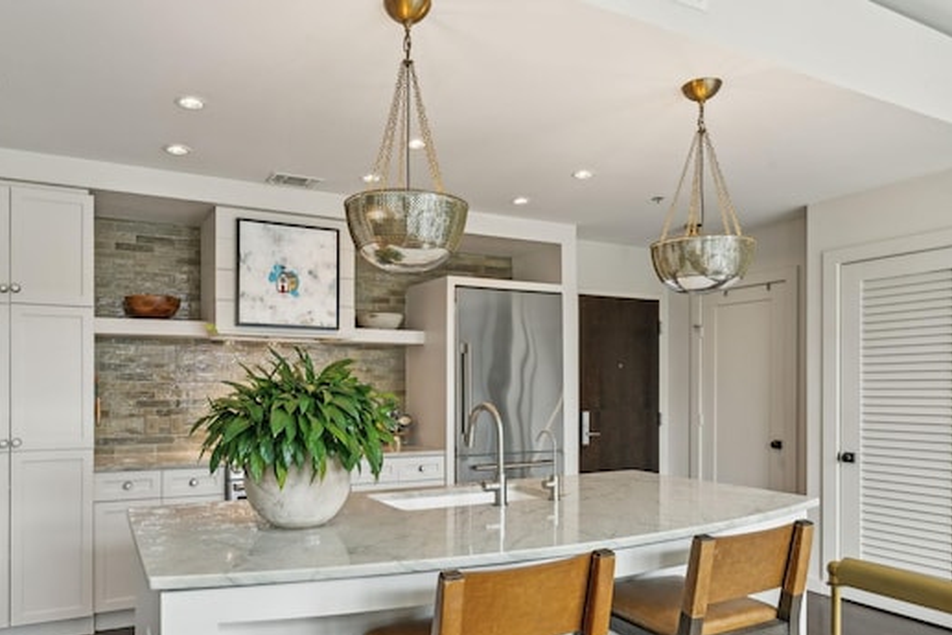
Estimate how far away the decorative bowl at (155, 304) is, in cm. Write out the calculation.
Edge pixels: (123, 305), (180, 307)
Physical size ≈ 34.3 cm
Size in the image = √((180 − 123)² + (307 − 305)²) = 57 px
Focal length ≈ 690 px
Distance = focal length × physical size ÷ size in the image = 690 × 34.3 ÷ 57 = 415.2 cm
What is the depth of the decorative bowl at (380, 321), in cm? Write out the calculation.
Edge pixels: (356, 320), (403, 320)
Physical size ≈ 32.8 cm
Size in the image = 403 − 356 = 47 px
Distance = focal length × physical size ÷ size in the image = 690 × 32.8 ÷ 47 = 481.5 cm
